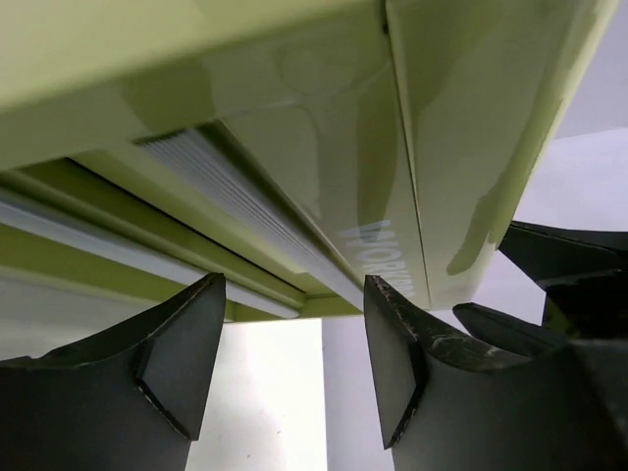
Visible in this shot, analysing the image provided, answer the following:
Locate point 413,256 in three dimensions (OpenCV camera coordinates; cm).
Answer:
(4.1, 0.7, 14.7)

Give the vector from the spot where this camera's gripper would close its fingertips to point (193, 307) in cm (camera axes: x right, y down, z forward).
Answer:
(-2.7, 0.3, -4.0)

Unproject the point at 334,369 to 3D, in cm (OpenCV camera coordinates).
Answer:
(4.7, 22.2, 65.8)

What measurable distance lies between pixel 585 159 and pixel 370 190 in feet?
2.32

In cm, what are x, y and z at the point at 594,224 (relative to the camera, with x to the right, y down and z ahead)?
(45.3, -2.4, 60.0)

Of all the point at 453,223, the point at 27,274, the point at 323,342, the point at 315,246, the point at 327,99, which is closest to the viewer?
the point at 327,99

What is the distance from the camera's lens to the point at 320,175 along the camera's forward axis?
8.6 cm

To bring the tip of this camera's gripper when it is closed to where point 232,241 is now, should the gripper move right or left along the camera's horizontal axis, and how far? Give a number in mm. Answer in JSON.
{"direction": "left", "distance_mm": 30}

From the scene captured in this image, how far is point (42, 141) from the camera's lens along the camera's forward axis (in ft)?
0.23

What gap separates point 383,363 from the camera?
10.8 centimetres

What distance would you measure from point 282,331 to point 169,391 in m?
0.39

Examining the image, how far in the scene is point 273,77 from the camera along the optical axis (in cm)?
5.7

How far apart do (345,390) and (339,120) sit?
0.64 meters

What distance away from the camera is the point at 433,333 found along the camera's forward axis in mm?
87

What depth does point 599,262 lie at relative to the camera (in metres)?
0.22

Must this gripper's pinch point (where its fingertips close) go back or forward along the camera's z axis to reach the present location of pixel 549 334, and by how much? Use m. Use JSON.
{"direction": "forward", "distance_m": 0.036}

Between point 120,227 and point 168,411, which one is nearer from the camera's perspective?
point 168,411

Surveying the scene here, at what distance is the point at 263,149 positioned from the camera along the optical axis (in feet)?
0.25

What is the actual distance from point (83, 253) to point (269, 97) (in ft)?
0.54

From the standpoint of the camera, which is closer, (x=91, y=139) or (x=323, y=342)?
(x=91, y=139)

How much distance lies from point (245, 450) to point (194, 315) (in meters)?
0.30

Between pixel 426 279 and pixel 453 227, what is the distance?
2.75 inches

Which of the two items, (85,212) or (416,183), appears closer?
(416,183)

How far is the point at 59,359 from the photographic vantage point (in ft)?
0.22

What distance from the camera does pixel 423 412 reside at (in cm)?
7.1

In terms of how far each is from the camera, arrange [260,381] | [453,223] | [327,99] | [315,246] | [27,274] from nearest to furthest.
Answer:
1. [327,99]
2. [453,223]
3. [315,246]
4. [27,274]
5. [260,381]

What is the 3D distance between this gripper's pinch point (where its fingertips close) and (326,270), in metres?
0.02
